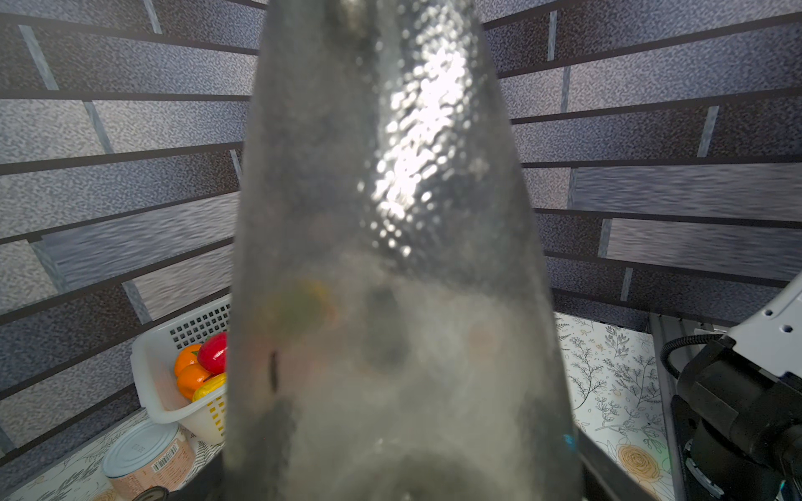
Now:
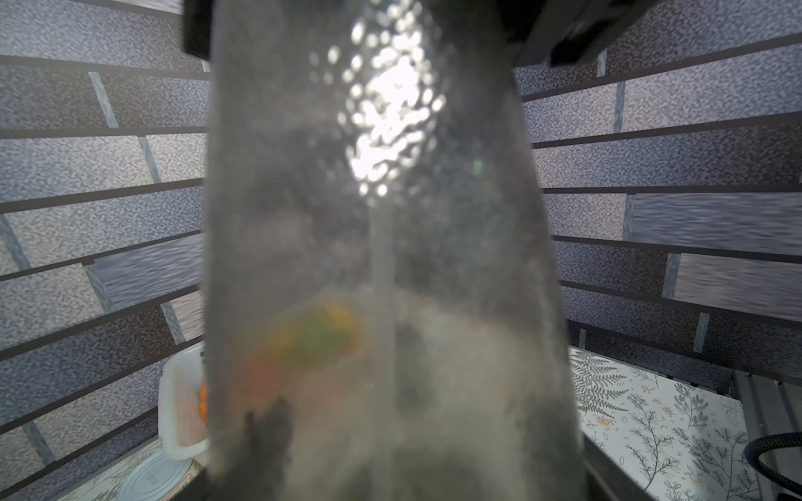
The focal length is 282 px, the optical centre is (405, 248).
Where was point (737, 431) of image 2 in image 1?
[648, 356]
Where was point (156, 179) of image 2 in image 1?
[107, 149]
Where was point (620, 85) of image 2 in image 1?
[566, 70]
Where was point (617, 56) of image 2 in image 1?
[564, 43]
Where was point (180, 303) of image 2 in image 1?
[144, 281]
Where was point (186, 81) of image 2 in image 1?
[135, 42]
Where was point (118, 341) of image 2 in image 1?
[77, 323]
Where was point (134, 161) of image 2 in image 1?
[81, 128]
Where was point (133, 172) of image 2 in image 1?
[81, 140]
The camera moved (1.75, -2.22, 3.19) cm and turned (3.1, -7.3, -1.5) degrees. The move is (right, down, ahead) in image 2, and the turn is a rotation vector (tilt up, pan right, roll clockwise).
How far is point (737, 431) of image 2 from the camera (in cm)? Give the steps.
In image 1: (648, 356)
Lens distortion: small, but non-square pixels can throw off triangulation
Depth by eye ≈ 36.6 cm
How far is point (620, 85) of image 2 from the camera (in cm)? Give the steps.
In image 1: (566, 70)
Lens distortion: small, but non-square pixels can throw off triangulation
Depth by eye ≈ 45.5 cm
